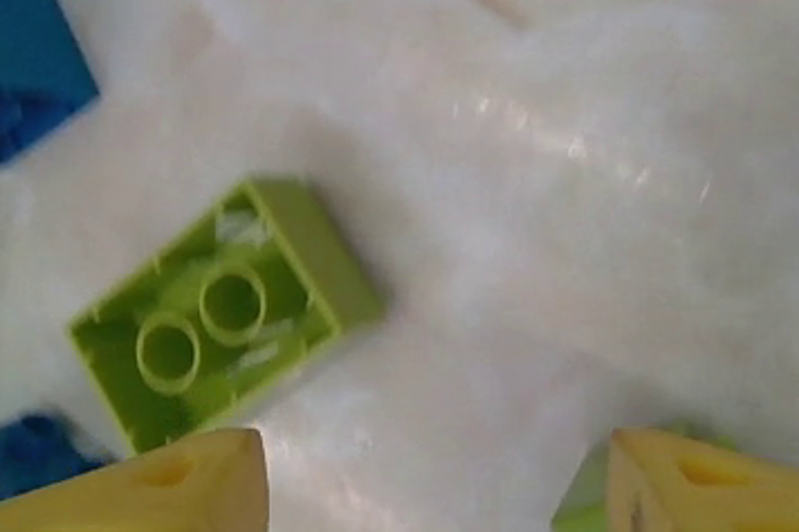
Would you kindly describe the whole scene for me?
A lime green toy brick lies with its hollow underside showing on a pale, mottled surface. Blue objects are partly visible along the left edge, and another green object is partly hidden at the lower right. Two yellow gripper fingers reach in from the bottom corners.
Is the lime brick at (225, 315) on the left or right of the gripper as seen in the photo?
Left, as far as I can tell.
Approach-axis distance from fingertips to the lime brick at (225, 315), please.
Close to 5.7 cm.
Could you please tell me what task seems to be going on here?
The gripper seems to be getting ready to pick up toy building bricks.
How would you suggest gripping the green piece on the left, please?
Gently, by two opposite outer sides.
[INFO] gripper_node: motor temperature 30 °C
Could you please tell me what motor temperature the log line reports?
The log line reports a motor temperature of 30 °C.
